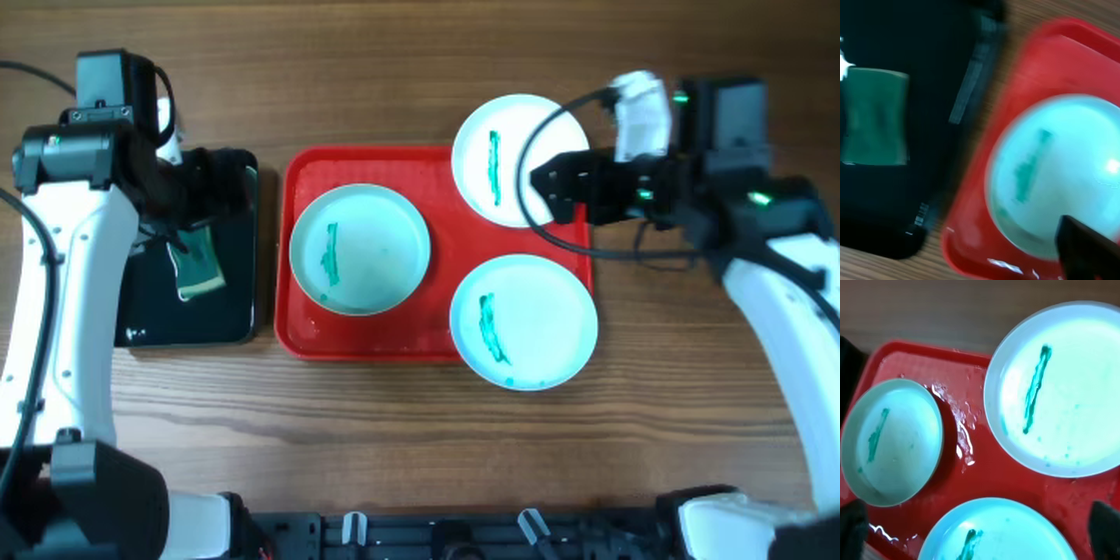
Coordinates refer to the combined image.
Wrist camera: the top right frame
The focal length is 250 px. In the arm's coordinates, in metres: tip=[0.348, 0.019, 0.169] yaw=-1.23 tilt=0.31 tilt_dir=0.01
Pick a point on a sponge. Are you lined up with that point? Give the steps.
Sponge: pixel (875, 116)
Spot straight below the gripper: (925, 144)
Gap right in the picture ≈ -0.051 m
Gap up in the picture ≈ 0.031 m
Picture right, in the arm's axes = (cos(yaw), sin(yaw)) = (cos(-1.23), sin(-1.23)) = (0.334, -0.942)
Picture up, in the arm's axes = (-sin(yaw), cos(yaw)) = (0.942, 0.334)
Move = gap right × picture right + gap up × picture up = -0.051 × (0.334, -0.942) + 0.031 × (0.942, 0.334) = (0.012, 0.058) m
Target = tip + move = (0.348, 0.019) + (0.012, 0.058) = (0.360, 0.077) m
Length of the move = √(0.012² + 0.058²) = 0.059 m
Lined up (within 0.02 m)? 0.059 ≥ 0.02, so no
